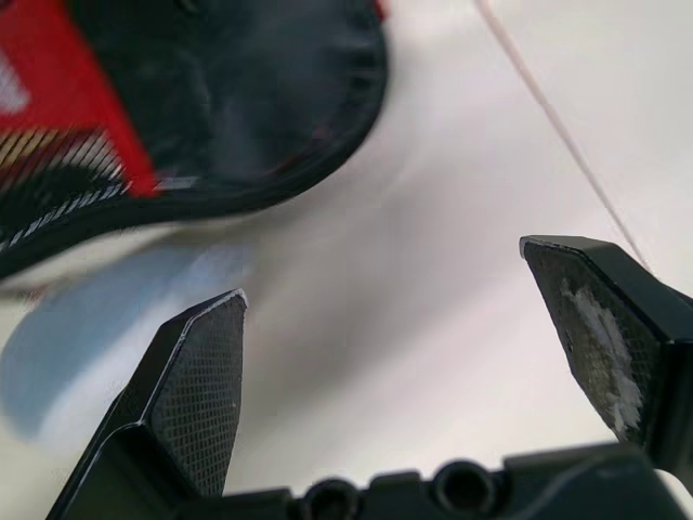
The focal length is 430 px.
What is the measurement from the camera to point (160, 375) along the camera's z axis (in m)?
0.066

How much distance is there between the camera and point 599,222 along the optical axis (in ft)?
0.938

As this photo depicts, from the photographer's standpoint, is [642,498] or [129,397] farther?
[129,397]

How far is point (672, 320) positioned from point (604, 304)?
1.1 centimetres

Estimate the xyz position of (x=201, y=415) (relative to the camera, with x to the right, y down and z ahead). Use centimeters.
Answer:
(-2.4, 2.7, 7.3)

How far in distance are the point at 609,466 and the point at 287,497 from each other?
0.126 ft

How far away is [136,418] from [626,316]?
0.074 meters

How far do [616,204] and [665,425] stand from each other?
28.3 centimetres

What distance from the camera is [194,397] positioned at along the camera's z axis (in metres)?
0.072

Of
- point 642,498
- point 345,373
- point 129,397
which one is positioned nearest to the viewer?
point 642,498

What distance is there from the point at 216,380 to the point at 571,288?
7.0 centimetres

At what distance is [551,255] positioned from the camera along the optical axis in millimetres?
88

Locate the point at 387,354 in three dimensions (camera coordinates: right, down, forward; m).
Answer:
(0.025, 0.050, 0.227)

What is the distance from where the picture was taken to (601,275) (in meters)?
0.071

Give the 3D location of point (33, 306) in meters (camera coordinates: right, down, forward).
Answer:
(-0.130, 0.019, 0.179)

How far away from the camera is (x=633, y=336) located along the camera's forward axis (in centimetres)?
6.4

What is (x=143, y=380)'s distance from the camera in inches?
2.58

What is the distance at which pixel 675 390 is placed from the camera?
5.9 centimetres

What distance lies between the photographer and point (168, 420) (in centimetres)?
6.3

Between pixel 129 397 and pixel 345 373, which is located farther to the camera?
pixel 345 373

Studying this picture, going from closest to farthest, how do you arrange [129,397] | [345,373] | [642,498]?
[642,498]
[129,397]
[345,373]
